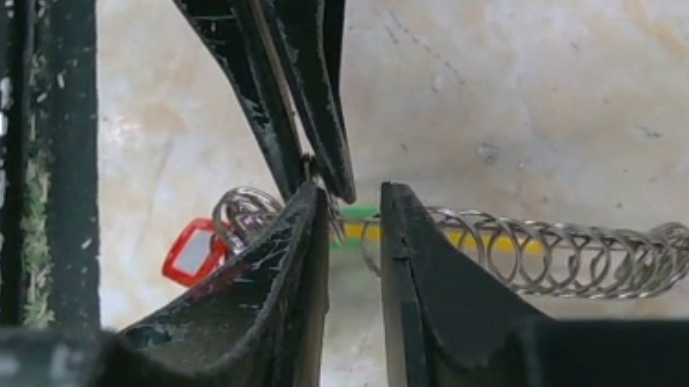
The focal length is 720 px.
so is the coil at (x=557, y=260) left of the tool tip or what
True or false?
false

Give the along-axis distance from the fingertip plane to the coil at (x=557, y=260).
51 millimetres

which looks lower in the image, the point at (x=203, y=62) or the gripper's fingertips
the gripper's fingertips

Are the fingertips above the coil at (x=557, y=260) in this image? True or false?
true

